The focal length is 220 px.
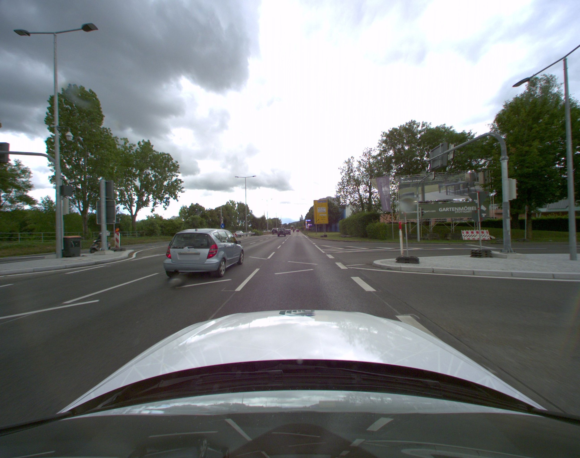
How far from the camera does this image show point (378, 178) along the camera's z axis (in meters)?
24.3

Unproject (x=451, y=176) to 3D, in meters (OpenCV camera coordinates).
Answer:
(15.89, -5.11, 21.95)

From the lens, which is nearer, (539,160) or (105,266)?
(105,266)

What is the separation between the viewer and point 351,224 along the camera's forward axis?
32.3 metres

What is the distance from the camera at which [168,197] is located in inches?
1934

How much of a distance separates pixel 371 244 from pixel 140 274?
1708 centimetres

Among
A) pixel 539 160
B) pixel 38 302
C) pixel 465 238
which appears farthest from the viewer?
pixel 465 238

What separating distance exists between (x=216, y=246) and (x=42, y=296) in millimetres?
4129

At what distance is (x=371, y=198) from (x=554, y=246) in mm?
22642

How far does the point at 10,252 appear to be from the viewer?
19459mm

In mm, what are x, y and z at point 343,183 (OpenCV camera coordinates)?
(10076, -8724, 43901)

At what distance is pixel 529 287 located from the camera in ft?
18.5

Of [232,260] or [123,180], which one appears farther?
[123,180]

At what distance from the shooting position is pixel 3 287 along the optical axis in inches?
237

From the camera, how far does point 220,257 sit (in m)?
6.97

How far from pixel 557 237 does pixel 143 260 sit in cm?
3337

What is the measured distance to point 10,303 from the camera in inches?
187

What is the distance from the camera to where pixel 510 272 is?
6930 millimetres

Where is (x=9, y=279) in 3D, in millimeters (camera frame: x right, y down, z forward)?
(-9335, 1682, 7120)

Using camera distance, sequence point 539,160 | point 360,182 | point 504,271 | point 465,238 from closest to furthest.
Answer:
1. point 504,271
2. point 539,160
3. point 465,238
4. point 360,182

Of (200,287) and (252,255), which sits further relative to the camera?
(252,255)

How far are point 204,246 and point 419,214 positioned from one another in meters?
23.0

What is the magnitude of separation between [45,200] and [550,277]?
179 ft
